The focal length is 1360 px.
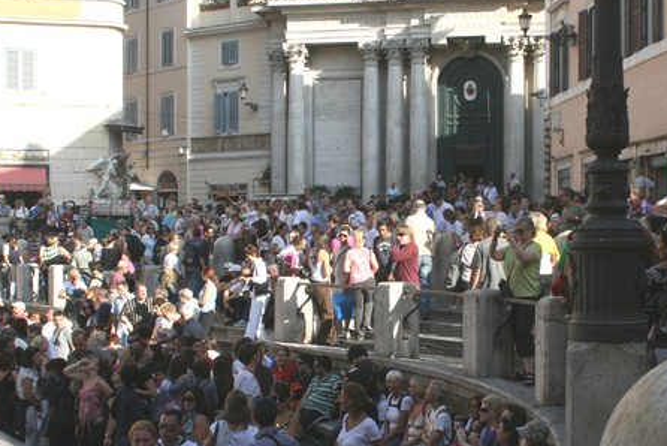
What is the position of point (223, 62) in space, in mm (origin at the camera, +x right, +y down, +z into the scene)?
(-4949, -7248, 62085)

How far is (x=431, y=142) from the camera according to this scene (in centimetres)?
5245

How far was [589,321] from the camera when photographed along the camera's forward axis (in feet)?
27.0

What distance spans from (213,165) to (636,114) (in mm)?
36613

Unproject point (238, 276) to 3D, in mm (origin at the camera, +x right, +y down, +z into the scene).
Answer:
(-1635, 917, 23577)

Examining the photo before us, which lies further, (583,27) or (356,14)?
(356,14)

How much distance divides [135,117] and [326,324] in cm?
4900

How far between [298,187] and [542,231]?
39.2 metres

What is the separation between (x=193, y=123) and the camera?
63.2m

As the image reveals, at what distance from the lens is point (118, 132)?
148 feet

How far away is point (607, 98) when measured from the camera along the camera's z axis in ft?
27.0

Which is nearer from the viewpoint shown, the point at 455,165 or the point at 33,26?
the point at 33,26

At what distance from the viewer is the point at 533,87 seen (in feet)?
170

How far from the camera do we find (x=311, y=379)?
16.8 meters

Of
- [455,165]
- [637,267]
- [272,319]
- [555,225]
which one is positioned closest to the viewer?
[637,267]

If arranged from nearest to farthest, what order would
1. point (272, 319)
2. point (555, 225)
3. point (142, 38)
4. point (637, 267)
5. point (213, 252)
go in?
point (637, 267)
point (555, 225)
point (272, 319)
point (213, 252)
point (142, 38)

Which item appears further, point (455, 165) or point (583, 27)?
point (455, 165)

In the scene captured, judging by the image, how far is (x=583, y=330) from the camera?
8.24 meters

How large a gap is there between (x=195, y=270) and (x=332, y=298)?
6.49m

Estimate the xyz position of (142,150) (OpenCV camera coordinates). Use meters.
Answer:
(-9.16, -3.48, 66.18)

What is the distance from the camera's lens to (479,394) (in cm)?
1366

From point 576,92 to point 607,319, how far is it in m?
23.8

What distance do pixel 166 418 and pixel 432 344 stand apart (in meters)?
7.69
